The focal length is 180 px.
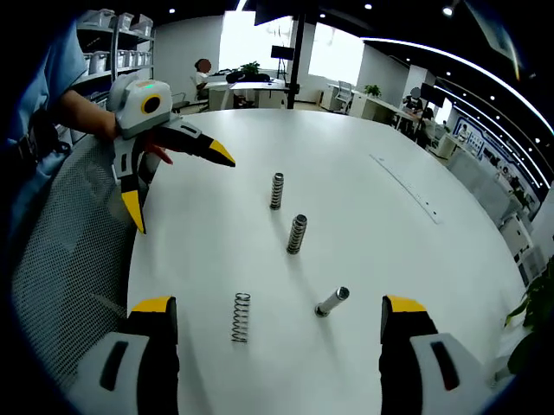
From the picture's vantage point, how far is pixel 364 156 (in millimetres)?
471

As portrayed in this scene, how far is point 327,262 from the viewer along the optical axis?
221 millimetres

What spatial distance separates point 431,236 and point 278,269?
1.037 ft

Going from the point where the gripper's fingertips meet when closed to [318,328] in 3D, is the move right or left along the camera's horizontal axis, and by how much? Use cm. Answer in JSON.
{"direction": "right", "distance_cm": 3.5}

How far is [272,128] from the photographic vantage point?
530 millimetres

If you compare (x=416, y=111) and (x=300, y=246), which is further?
(x=416, y=111)

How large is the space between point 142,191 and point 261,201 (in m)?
0.229

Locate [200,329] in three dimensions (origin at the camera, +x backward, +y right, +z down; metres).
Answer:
(-0.144, -0.080, 0.116)

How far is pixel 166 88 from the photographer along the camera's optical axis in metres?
0.147

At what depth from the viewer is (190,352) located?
125mm

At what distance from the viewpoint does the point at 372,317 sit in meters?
0.170

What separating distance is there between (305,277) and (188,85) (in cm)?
460.2

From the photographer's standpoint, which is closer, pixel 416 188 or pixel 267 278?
pixel 267 278

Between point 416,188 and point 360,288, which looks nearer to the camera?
point 360,288

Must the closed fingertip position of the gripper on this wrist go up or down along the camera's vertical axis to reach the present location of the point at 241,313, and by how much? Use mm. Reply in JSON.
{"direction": "down", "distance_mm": 40}

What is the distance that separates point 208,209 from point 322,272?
18.5cm

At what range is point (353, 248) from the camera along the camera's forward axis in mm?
240

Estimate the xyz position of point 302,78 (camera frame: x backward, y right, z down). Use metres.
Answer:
(-3.650, 0.561, -3.440)

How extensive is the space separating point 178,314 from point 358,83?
5693mm

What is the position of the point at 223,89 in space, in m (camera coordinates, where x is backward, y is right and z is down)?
(-1.621, -0.630, -1.397)

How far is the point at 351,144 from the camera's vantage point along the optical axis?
52.2 cm

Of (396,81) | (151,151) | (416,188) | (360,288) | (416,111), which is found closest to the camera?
(360,288)

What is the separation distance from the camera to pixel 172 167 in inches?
13.08

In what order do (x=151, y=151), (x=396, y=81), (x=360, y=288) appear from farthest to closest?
1. (x=396, y=81)
2. (x=151, y=151)
3. (x=360, y=288)

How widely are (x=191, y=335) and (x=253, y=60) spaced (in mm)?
4703

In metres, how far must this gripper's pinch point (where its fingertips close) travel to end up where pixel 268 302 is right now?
0.064

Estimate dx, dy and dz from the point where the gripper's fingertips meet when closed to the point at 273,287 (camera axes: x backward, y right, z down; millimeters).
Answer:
(-66, -12, 19)
